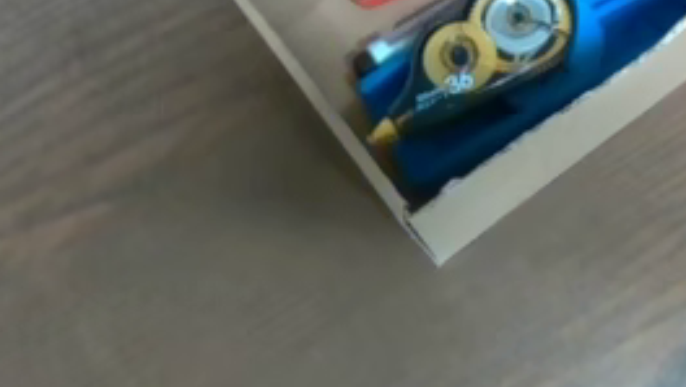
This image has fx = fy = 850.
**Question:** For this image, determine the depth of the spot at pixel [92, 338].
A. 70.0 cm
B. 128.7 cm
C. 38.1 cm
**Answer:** C. 38.1 cm

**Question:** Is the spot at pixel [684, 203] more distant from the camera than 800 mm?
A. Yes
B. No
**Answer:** B. No

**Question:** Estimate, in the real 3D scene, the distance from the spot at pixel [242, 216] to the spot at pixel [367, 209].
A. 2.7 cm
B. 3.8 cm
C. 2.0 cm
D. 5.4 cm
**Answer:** D. 5.4 cm

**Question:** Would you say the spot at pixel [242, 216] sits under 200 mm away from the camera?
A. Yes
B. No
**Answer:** B. No

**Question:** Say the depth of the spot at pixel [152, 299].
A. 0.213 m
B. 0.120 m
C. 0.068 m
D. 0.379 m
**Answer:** D. 0.379 m

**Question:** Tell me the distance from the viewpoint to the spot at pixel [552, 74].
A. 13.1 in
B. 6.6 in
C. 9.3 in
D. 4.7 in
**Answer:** A. 13.1 in

